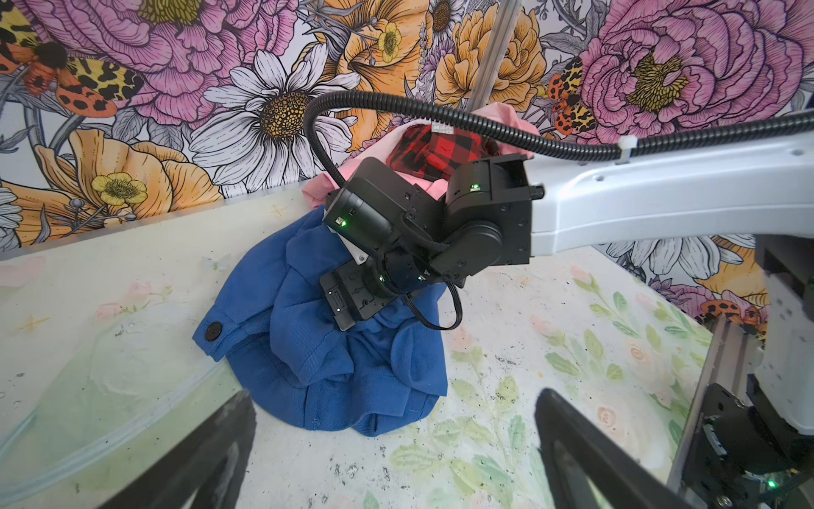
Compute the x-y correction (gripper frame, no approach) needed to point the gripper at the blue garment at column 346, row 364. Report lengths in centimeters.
Left: 5.4 cm, down: 16.4 cm
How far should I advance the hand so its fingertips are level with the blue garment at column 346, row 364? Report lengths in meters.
About 0.167 m
